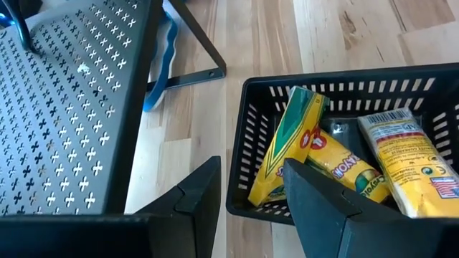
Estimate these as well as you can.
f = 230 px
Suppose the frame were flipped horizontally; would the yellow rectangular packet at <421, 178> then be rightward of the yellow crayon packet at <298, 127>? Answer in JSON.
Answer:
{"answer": "no"}
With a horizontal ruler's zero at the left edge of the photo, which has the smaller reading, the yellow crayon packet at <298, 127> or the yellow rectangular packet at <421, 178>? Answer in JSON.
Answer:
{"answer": "the yellow crayon packet"}
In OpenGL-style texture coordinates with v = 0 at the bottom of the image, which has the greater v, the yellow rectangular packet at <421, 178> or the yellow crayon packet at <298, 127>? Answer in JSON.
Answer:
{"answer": "the yellow crayon packet"}
